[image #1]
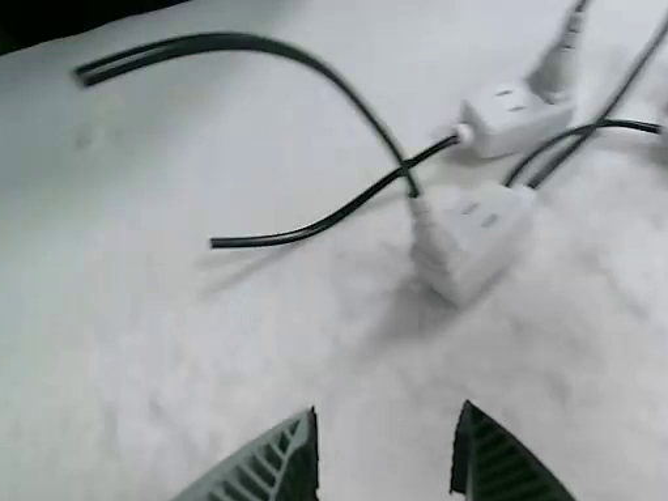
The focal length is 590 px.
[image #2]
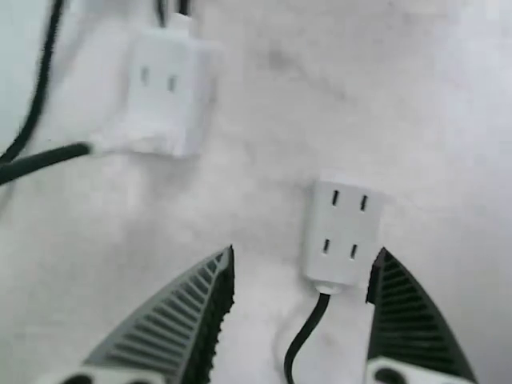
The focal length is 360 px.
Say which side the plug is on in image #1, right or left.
right
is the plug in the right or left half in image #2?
right
